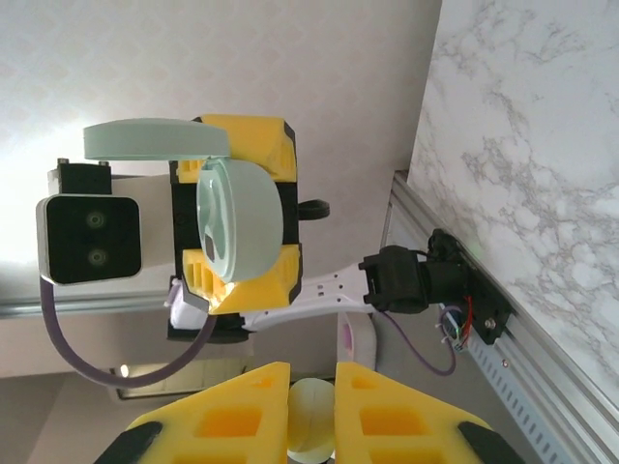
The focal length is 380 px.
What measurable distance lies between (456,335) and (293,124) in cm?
45.7

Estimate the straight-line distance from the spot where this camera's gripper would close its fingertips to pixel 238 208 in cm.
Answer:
5.0

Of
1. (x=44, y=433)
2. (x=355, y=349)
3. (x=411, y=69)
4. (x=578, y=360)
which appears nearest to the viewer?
(x=578, y=360)

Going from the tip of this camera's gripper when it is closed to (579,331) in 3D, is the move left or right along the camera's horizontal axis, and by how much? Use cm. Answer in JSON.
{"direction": "right", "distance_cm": 26.0}

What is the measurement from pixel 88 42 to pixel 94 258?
1.844ft

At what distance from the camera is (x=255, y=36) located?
624 millimetres

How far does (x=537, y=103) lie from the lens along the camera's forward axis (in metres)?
0.408

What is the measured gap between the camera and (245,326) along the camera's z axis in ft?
1.812

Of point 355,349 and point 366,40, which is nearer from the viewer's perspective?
point 366,40

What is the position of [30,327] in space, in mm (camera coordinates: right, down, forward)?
(-1410, 467, 1911)

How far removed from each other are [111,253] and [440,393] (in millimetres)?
617

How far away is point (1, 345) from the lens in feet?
6.395

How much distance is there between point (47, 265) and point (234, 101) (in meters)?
0.561

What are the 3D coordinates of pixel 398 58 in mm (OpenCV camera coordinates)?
(161, -318, 683)

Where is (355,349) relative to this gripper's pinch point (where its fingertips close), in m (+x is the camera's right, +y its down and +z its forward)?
(0.110, 0.240, 0.823)

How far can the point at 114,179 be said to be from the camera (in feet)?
0.654

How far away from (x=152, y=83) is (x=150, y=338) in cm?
168.1

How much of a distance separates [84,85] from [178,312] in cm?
40.9

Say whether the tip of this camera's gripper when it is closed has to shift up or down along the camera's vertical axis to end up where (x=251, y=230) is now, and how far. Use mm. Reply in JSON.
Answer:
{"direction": "up", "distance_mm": 37}

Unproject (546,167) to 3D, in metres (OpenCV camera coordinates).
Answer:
(0.249, -0.071, 0.398)

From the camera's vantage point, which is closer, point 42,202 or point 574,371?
point 42,202

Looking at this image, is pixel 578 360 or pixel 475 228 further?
pixel 475 228

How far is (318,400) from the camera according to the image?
84mm

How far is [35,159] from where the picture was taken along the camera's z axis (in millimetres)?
656

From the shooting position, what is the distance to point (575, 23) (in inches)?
14.08

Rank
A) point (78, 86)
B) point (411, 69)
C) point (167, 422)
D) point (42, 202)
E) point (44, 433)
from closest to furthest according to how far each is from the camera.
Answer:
point (167, 422), point (42, 202), point (78, 86), point (411, 69), point (44, 433)

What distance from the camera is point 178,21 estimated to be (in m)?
0.592
